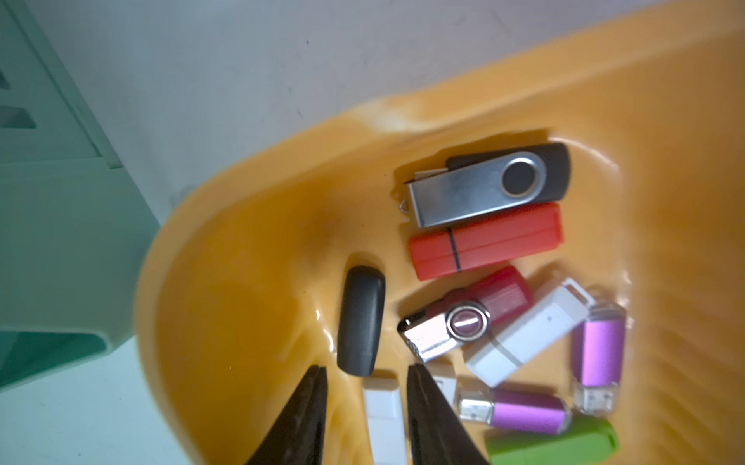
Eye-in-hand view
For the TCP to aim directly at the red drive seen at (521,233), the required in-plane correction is 5.6 cm right and 4.3 cm up.
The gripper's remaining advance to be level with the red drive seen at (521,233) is 2.3 cm.
